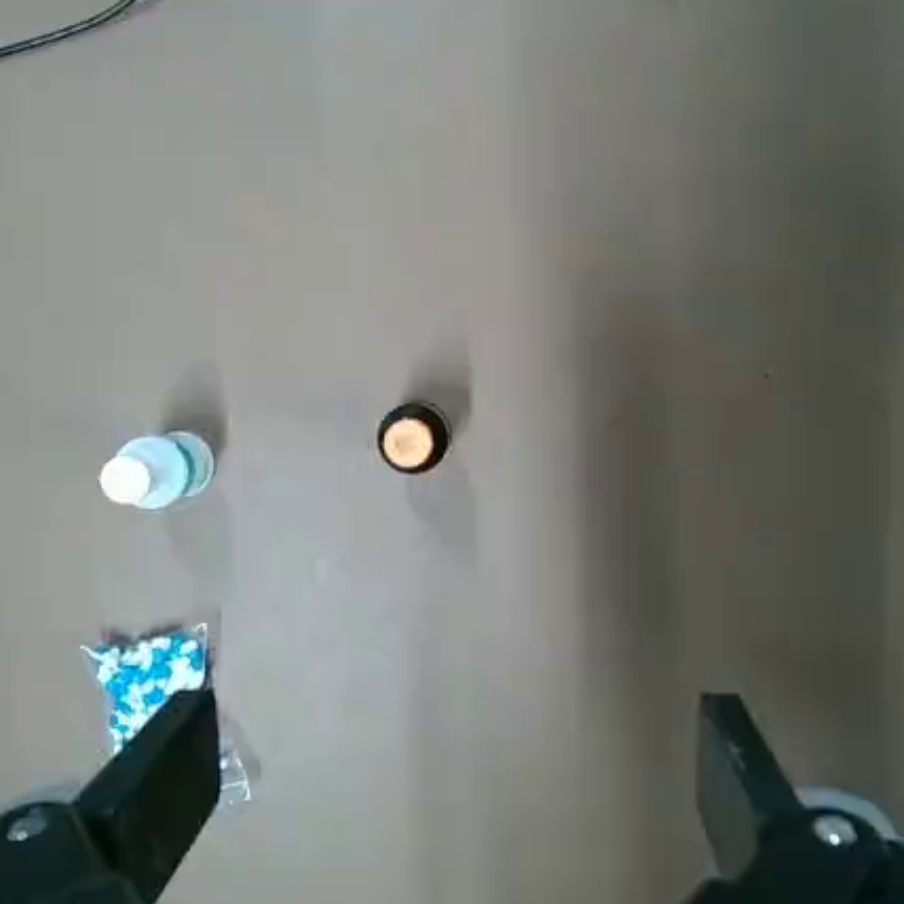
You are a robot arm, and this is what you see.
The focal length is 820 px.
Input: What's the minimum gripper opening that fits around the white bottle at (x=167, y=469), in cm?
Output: approximately 4.5 cm
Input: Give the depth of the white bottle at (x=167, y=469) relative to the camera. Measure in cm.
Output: approximately 51.3 cm
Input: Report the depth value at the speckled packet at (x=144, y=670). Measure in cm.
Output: approximately 58.1 cm
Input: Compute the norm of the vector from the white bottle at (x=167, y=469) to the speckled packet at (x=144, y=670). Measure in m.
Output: approximately 0.166 m
